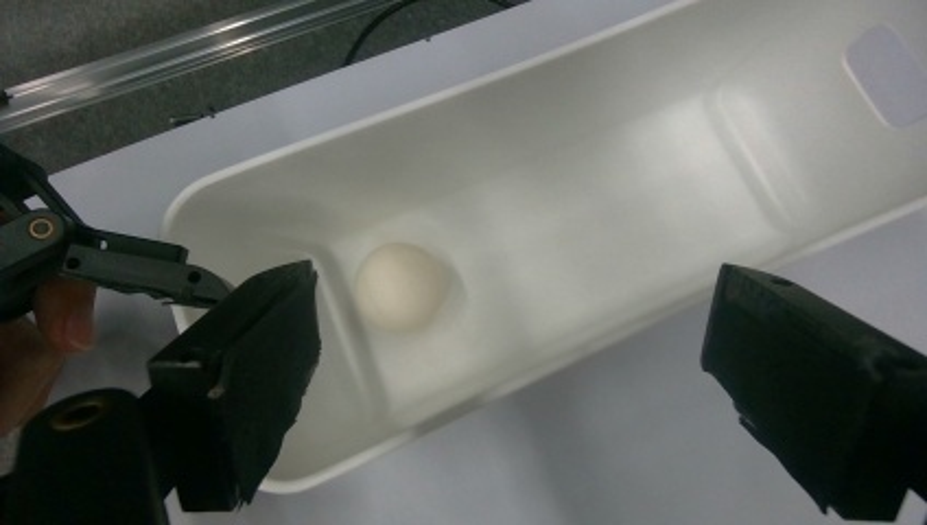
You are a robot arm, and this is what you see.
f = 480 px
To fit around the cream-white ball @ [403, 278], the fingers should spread 45 mm.
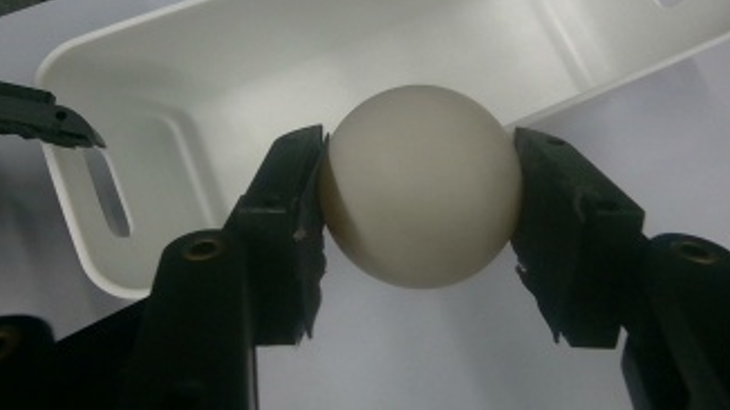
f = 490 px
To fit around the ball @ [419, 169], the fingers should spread 39 mm.
